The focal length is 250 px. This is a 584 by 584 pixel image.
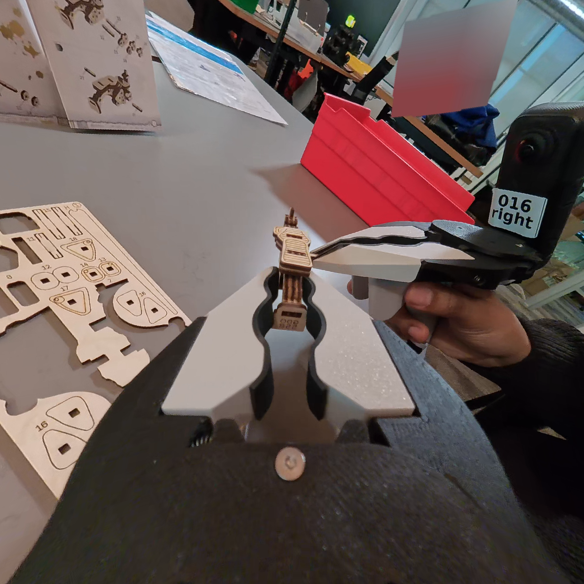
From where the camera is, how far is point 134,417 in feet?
0.20

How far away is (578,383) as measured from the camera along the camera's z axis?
20.9cm

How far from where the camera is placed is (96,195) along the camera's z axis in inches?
7.75

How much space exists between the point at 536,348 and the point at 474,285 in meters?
0.13

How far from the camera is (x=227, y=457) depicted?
51mm

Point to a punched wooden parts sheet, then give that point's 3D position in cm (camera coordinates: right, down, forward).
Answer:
(60, 285), at (-13.3, -0.4, 14.5)

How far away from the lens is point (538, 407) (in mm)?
229

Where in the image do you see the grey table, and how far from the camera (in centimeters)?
(196,175), 27.4 centimeters

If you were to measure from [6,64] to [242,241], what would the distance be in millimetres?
206

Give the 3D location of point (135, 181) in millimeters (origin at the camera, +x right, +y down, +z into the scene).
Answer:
(-140, -99, 226)

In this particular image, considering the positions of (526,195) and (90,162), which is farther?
(90,162)

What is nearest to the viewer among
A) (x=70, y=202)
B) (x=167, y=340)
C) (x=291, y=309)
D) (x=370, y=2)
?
(x=291, y=309)

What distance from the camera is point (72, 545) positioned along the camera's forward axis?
43 mm

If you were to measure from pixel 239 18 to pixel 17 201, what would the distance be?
251.9cm

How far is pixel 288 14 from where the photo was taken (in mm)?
991

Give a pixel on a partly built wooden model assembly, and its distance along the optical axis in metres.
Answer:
(292, 253), 0.125 metres

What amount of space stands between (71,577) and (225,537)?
2.2 cm

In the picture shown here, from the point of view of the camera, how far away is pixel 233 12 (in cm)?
165.8

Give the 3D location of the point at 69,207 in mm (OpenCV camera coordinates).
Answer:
(-156, -59, 177)

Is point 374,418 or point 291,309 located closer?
point 374,418

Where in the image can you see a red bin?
[383,175]
